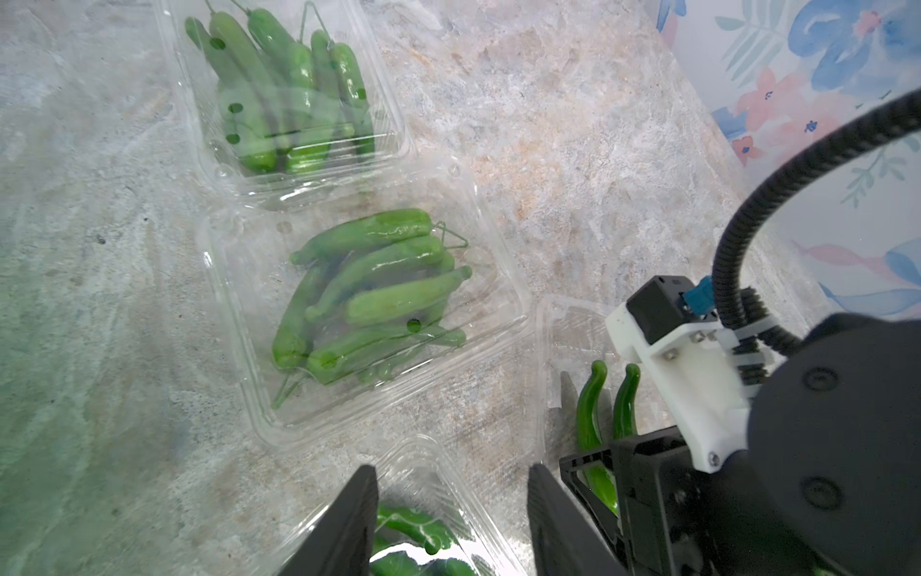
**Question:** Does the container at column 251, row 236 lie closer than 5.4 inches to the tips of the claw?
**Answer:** No.

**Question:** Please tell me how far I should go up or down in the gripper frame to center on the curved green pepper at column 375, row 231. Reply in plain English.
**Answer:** Offset is 1.0 inches up.

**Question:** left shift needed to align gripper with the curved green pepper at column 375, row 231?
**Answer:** Yes.

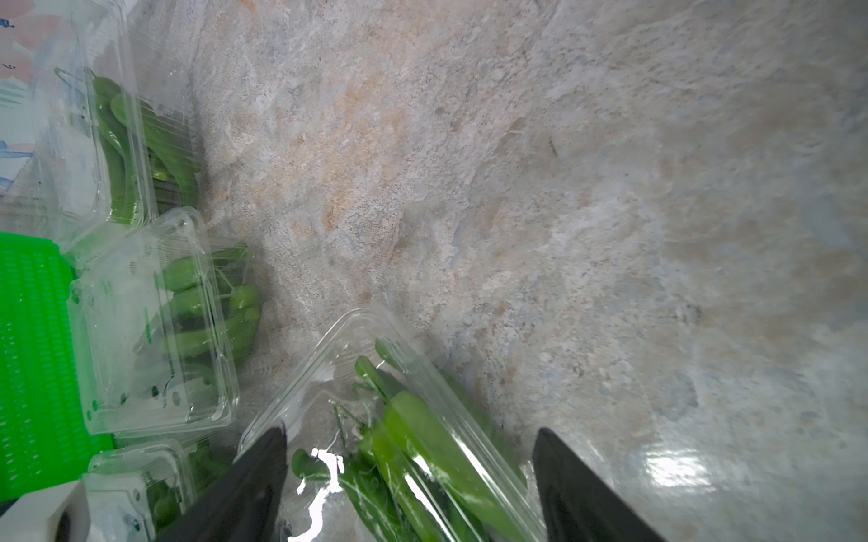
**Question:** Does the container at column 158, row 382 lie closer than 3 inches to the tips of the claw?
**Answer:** No.

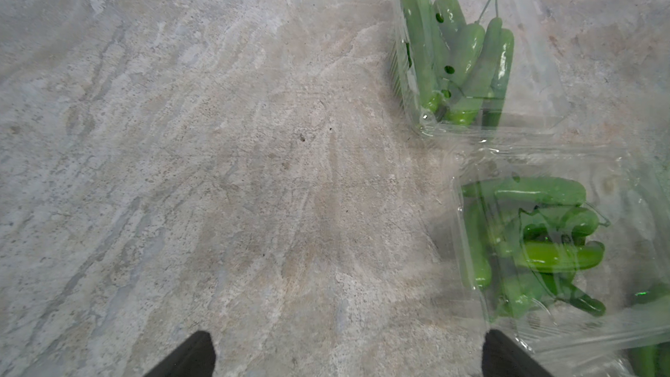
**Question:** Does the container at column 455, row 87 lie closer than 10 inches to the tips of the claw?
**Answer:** Yes.

